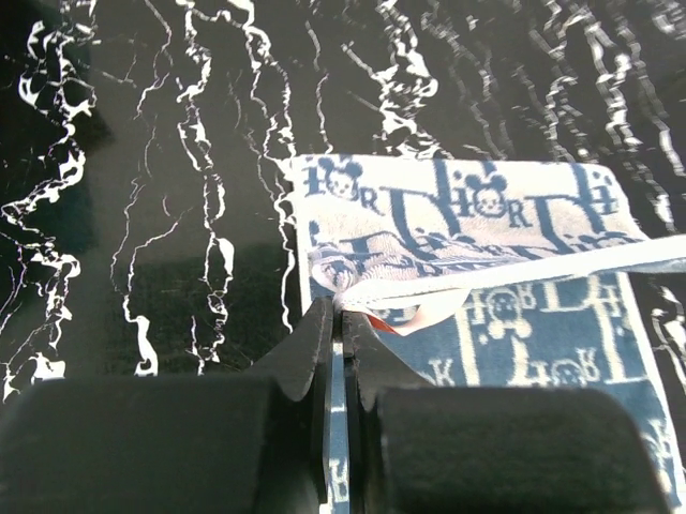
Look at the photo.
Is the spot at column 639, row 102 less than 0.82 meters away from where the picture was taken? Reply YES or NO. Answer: YES
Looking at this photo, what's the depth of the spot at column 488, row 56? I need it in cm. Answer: 38.8 centimeters
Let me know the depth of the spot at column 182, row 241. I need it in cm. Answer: 28.7 centimeters
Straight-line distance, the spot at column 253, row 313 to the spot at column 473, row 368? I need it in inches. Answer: 6.1 inches
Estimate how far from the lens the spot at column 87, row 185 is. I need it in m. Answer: 0.289 meters
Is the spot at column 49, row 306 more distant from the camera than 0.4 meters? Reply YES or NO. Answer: NO
